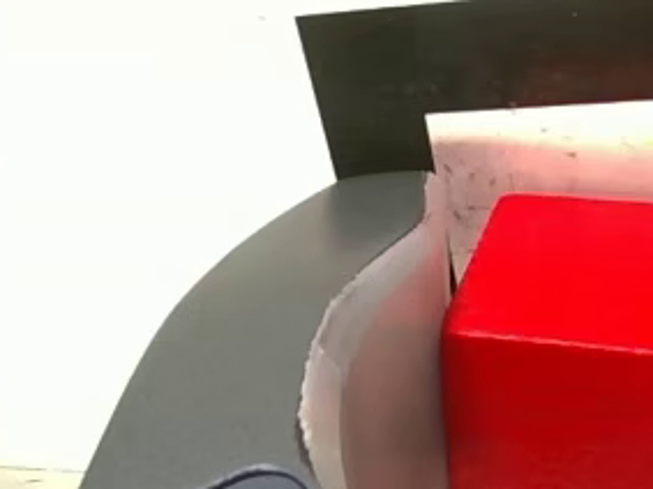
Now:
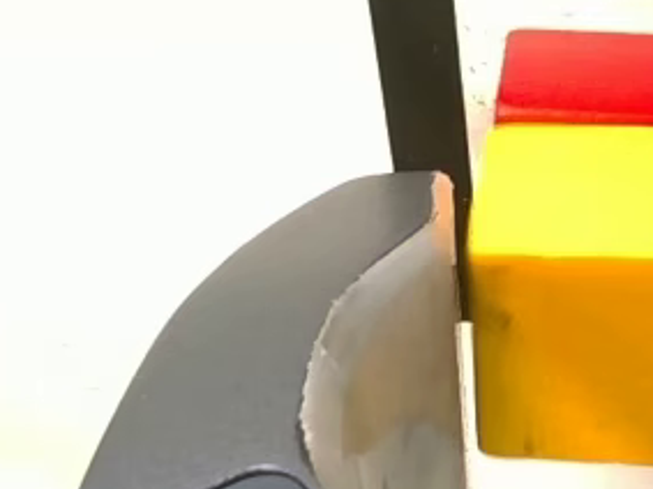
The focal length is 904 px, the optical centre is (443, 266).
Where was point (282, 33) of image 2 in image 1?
[230, 172]
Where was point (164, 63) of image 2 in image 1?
[102, 203]
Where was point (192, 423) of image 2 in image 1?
on the gripper
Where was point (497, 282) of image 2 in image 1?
moved
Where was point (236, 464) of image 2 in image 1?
on the gripper
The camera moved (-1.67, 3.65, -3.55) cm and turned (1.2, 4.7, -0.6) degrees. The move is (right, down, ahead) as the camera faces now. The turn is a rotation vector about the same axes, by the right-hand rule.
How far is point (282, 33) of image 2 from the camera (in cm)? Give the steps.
Match in image 1: (230, 172)
Lens distortion: small
Corrected for the turn = (230, 172) rotated by (-1.2, -4.7, 0.6) degrees = (151, 186)
Shift in y = 186 - 33 = 153 px
Pixels from centre = 186 - 266 = -80 px
Depth = (focal length · move down - pixels from centre · move ahead) / shift = (904 · 3.65 - (-80) · (-3.55)) / 153 = (3299.6 - 284) / 153 = 3015.6 / 153 = 19.7 cm
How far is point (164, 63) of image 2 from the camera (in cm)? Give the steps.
Match in image 1: (102, 203)
Lens distortion: small
Corrected for the turn = (102, 203) rotated by (-1.2, -4.7, 0.6) degrees = (16, 216)
Shift in y = 216 - 63 = 153 px
Pixels from centre = 216 - 266 = -50 px
Depth = (focal length · move down - pixels from centre · move ahead) / shift = (904 · 3.65 - (-50) · (-3.55)) / 153 = (3299.6 - 177.5) / 153 = 3122.1 / 153 = 20.4 cm
